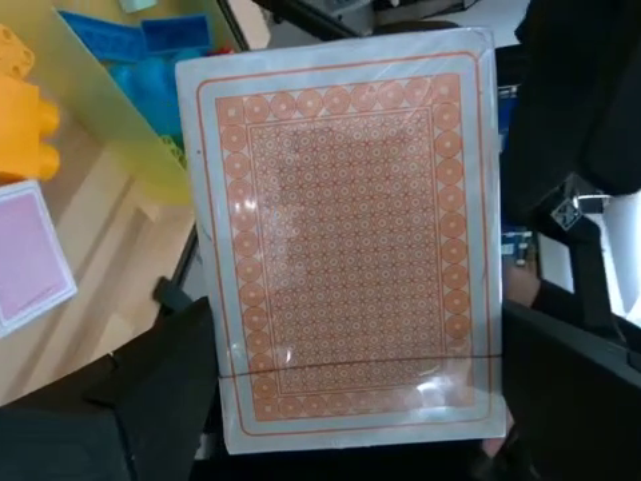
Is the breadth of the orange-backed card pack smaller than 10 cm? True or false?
true
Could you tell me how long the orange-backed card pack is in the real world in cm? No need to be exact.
9
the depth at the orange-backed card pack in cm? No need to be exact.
9
